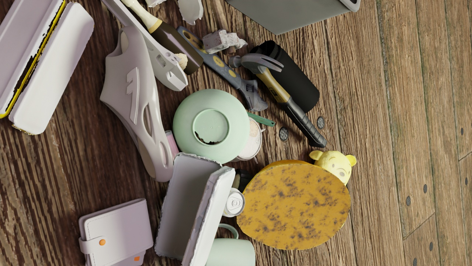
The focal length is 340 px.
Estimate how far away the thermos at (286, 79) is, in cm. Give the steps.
Edge pixels: (260, 44), (316, 104)
True span parallel to the image plane ≈ 19.0 cm
Span in pixels = √((316 − 260)² + (104 − 44)²) = 82 px
Depth = focal length × true span / span in pixels = 340 × 19.0 / 82 = 78.8 cm
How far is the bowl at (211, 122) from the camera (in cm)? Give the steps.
Edge pixels: (172, 126), (250, 126)
True span parallel to the image plane ≈ 14.4 cm
Span in pixels = 250 − 172 = 78 px
Depth = focal length × true span / span in pixels = 340 × 14.4 / 78 = 62.8 cm
